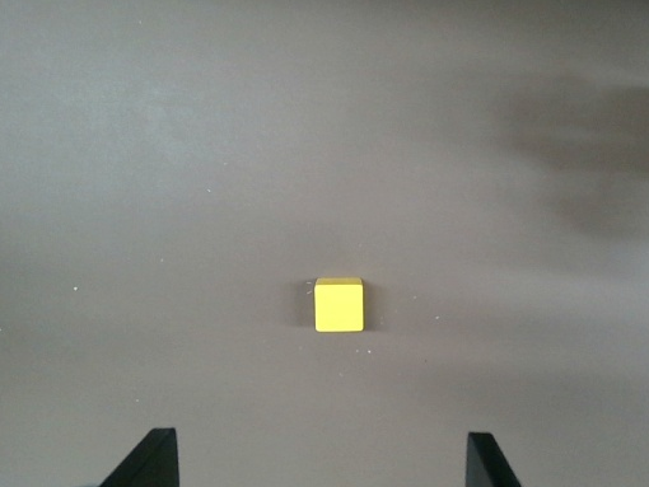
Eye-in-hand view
The spot at pixel x=564, y=32 has a depth from the camera of 20.3 inches.
The distance between the lens and the spot at pixel x=442, y=388 is 22.1 inches.
The estimated depth of the spot at pixel x=437, y=467 from the camera is 22.5 inches.
Straight-line distance, the spot at pixel x=322, y=289 to the spot at pixel x=437, y=467: 10.5 inches.
In the real scene, the spot at pixel x=290, y=12 and the spot at pixel x=442, y=388 are separated by 17.7 inches, point to point.
The spot at pixel x=290, y=12 lies at roughly 21.0 inches from the camera.
The distance from the camera to the spot at pixel x=592, y=145 is 20.6 inches.
